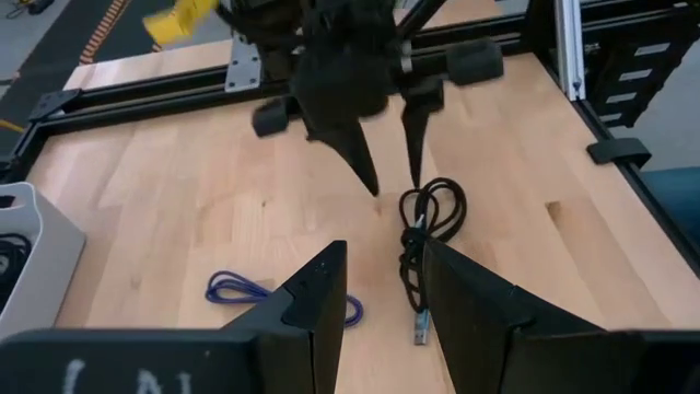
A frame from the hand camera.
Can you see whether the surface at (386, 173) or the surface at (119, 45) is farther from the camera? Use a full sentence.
Out of the surface at (386, 173) and the surface at (119, 45), the one further from the camera is the surface at (119, 45).

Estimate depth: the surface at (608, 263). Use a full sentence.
The surface at (608, 263) sits 12.6 inches from the camera.

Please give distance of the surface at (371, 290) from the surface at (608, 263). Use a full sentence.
The distance separating the surface at (371, 290) and the surface at (608, 263) is roughly 8.6 inches.

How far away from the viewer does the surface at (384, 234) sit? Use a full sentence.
The depth at the surface at (384, 234) is 14.4 inches.

